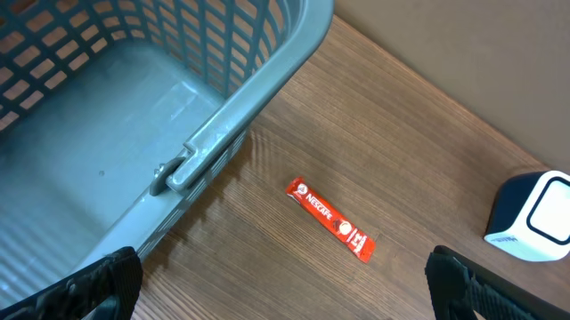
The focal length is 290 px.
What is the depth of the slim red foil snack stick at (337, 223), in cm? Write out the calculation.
Actual size ≈ 15.6 cm
Edges: (291, 182), (371, 253)
Size in the image = √((371 − 291)² + (253 − 182)²) = 107 px
Depth = focal length × actual size ÷ size in the image = 290 × 15.6 ÷ 107 = 42.3 cm
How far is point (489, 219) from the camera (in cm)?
46.8
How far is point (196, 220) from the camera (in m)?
0.402
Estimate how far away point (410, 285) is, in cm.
42.1
